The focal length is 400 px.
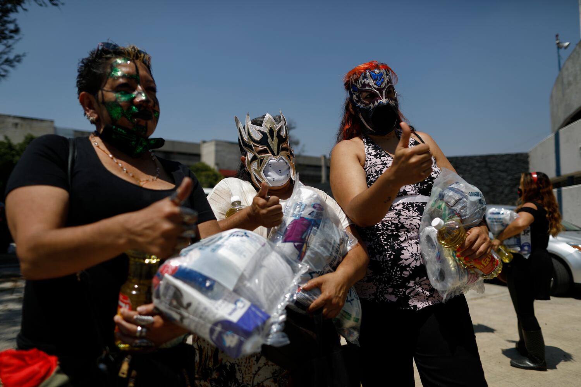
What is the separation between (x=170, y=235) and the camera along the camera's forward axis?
1.21 m

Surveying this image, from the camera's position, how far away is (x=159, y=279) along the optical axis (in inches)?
51.9

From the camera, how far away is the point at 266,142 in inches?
93.3

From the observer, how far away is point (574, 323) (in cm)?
565

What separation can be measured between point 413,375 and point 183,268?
1.59m

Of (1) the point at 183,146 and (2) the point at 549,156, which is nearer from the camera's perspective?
(2) the point at 549,156

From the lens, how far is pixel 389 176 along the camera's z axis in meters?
1.80

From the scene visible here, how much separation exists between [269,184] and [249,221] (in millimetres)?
432

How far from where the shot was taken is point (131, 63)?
1679 mm

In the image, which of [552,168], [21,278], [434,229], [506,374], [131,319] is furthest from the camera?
[552,168]

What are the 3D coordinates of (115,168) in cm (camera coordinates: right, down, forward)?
(-69, -10, 157)

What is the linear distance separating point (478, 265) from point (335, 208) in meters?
0.82

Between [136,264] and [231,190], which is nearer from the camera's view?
[136,264]

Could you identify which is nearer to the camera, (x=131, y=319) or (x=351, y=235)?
(x=131, y=319)

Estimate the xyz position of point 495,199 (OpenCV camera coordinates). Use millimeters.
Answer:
(10215, 298, 19922)

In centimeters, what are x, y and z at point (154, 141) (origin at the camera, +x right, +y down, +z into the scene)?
(-60, -23, 176)

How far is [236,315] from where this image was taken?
1245 millimetres

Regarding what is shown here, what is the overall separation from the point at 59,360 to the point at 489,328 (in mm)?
5671

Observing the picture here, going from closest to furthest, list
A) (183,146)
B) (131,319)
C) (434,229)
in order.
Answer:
(131,319)
(434,229)
(183,146)

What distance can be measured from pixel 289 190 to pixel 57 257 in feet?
4.54

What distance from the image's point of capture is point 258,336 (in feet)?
4.16

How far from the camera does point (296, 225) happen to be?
72.2 inches

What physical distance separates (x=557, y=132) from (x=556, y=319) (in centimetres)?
1140
